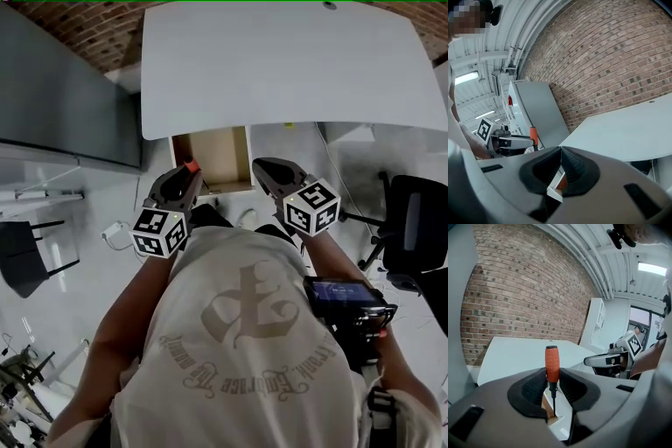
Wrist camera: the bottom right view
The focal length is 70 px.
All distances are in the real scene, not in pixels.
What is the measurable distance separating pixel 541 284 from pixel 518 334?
2.273 ft

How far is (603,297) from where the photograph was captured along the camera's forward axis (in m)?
2.381

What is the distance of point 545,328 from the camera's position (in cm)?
95.5

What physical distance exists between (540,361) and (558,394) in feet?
2.873

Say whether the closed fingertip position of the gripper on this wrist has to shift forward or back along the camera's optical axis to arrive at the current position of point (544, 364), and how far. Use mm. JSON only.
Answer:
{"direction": "forward", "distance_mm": 295}

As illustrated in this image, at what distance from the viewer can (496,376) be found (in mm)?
183

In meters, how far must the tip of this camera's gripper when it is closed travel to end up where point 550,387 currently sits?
0.045

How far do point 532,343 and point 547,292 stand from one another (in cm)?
70.2

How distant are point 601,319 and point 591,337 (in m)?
0.720

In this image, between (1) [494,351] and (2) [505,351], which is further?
(2) [505,351]

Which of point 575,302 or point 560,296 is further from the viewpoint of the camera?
point 575,302

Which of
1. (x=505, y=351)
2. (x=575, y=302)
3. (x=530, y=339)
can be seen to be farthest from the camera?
(x=575, y=302)

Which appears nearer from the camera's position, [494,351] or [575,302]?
[494,351]

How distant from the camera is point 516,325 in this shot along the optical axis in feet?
2.142

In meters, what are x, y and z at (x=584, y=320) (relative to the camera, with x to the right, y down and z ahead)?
(0.660, -0.418, 1.737)

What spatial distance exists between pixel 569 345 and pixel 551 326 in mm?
401

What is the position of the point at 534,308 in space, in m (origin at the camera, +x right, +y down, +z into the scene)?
(-0.312, -0.348, 0.747)

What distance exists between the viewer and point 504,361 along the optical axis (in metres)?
0.284

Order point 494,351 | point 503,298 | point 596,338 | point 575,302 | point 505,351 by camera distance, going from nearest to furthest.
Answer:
1. point 494,351
2. point 505,351
3. point 503,298
4. point 575,302
5. point 596,338

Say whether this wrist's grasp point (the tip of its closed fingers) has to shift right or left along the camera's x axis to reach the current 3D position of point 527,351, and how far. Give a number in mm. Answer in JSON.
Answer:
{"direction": "left", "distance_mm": 259}

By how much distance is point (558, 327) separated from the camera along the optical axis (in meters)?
1.139

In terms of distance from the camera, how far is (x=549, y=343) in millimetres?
845

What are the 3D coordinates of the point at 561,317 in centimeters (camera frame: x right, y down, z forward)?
(2.9, -32.6, 111.1)

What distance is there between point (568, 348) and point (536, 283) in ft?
3.047

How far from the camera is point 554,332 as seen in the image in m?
1.095

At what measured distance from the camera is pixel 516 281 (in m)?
0.500

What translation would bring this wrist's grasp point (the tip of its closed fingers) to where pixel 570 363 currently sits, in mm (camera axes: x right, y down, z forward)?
(87, 163, 387)
